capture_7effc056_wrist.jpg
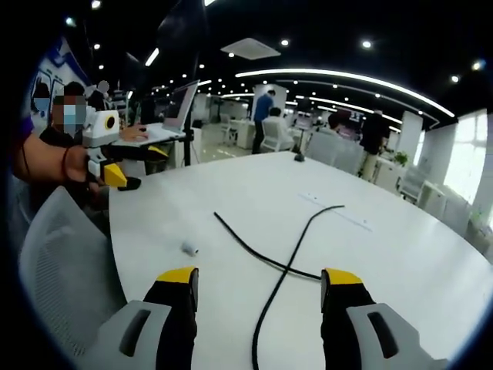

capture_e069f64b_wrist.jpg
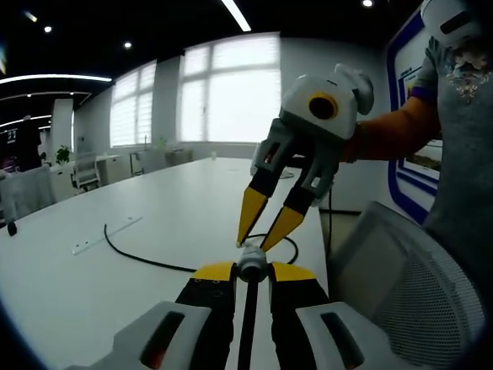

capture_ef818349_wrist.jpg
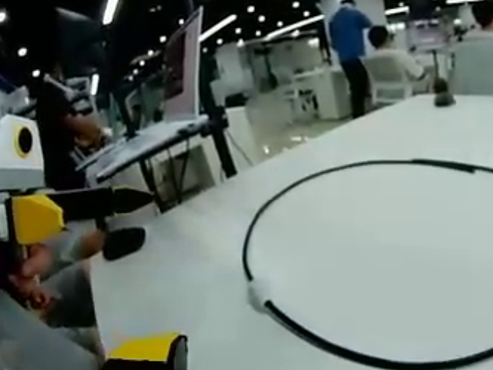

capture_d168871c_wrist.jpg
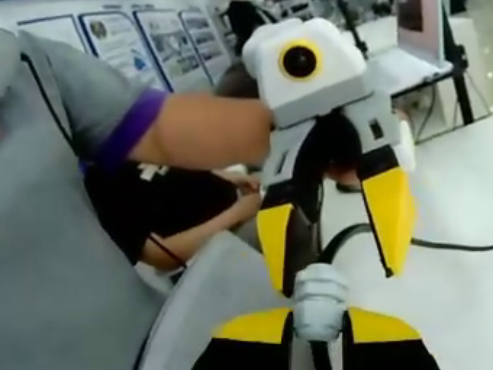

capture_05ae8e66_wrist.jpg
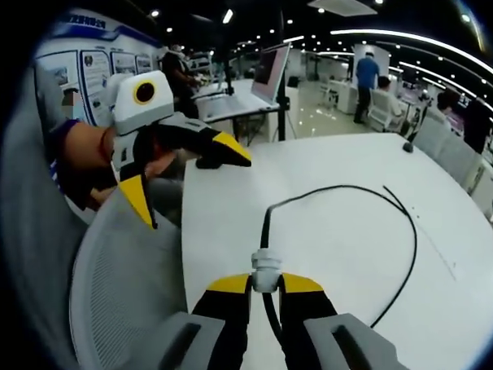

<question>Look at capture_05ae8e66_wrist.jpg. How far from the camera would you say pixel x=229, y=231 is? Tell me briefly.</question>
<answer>Depth: 0.352 m.</answer>
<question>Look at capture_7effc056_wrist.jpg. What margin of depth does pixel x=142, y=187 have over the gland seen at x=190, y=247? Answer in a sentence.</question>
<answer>The gap is 0.178 m.</answer>
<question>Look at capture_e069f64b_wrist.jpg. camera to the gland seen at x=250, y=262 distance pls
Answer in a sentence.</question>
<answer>The depth is 0.105 m.</answer>
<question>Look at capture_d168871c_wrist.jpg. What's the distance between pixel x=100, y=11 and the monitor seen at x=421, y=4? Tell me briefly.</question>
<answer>2.158 m</answer>
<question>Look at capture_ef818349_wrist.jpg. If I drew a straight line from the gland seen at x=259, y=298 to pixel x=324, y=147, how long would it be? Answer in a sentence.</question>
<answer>They're about 0.513 m apart.</answer>
